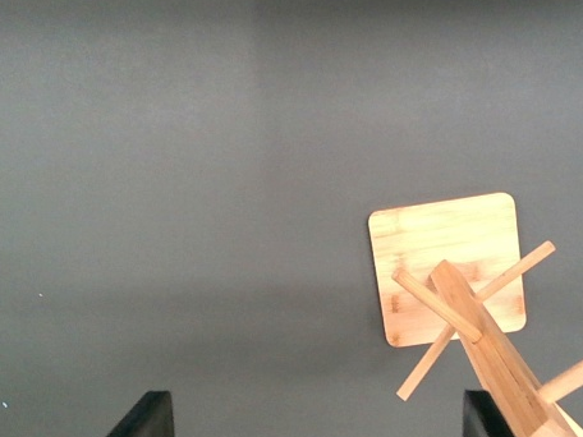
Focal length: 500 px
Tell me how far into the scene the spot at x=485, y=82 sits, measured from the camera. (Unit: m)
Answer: 0.518 meters from the camera.
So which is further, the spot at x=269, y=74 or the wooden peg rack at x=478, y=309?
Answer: The spot at x=269, y=74, by depth.
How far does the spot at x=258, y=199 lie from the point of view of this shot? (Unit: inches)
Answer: 22.4 inches from the camera.
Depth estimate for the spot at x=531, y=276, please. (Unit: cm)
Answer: I'd say 53.7 centimeters.
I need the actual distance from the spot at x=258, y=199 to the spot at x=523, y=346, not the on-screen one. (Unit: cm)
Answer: About 35.2 centimeters apart.
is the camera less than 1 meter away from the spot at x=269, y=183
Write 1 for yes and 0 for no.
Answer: 1
